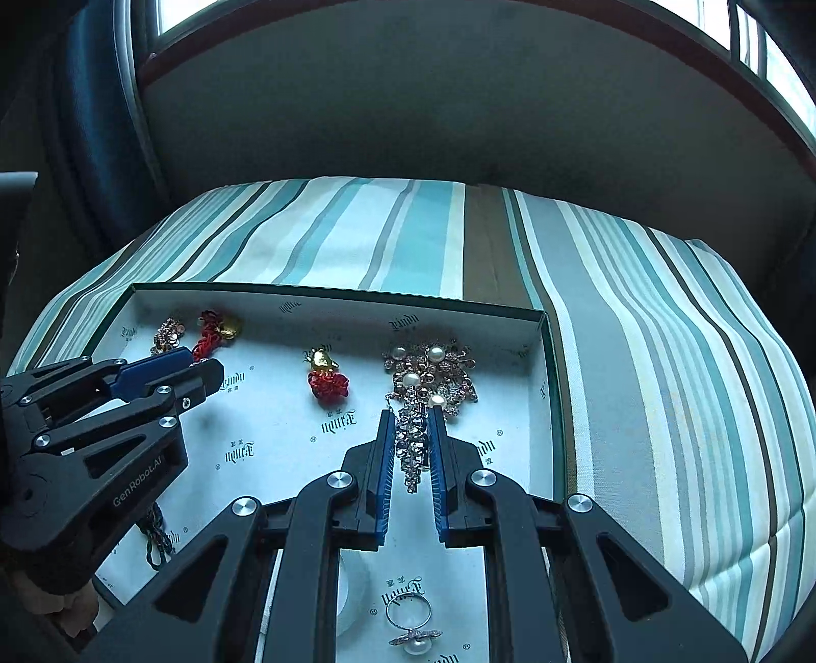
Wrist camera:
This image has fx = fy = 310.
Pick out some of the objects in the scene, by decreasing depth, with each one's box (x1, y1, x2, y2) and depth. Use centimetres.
1. red gold earring: [192, 310, 241, 362], 19.0 cm
2. white round object: [426, 346, 446, 364], 16.6 cm
3. rhinestone flower jewelry: [383, 340, 478, 493], 16.3 cm
4. white round object: [401, 372, 421, 388], 16.2 cm
5. red gold earring: [304, 346, 349, 403], 15.8 cm
6. white shallow box: [85, 284, 563, 663], 15.1 cm
7. white round object: [260, 549, 369, 638], 10.7 cm

